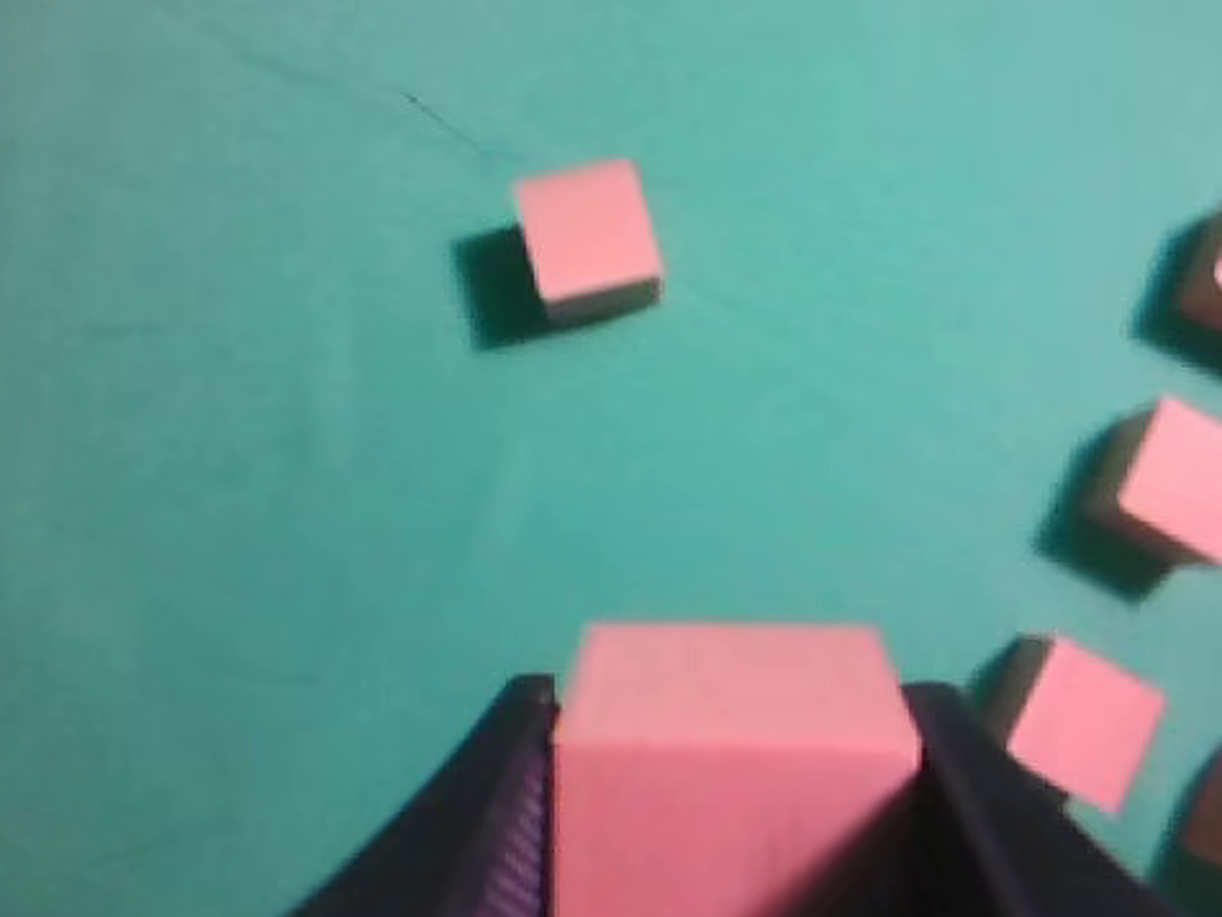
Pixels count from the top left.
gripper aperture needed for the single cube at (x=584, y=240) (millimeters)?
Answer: Probably around 32 millimeters.
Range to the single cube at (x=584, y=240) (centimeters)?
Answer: Its depth is about 31.1 centimeters.
